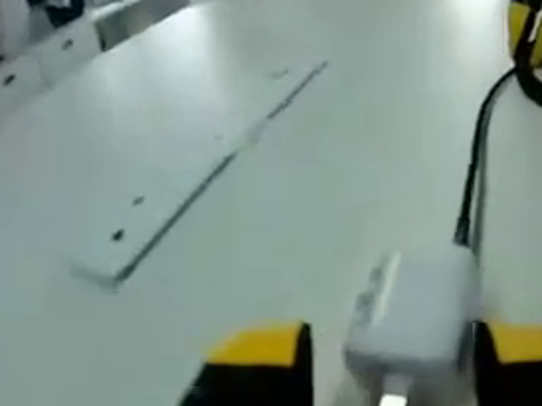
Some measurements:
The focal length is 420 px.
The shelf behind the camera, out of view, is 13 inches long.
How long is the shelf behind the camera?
The shelf is 13 inches long.

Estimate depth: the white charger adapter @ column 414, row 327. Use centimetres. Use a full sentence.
The white charger adapter @ column 414, row 327 is at a depth of 9.7 cm.

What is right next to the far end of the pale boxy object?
A black cable is next to its far end.

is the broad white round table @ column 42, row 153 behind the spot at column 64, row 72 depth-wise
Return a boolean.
false

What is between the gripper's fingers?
A blurry white box-shaped object is between the fingers.

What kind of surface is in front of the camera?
A smooth white tabletop

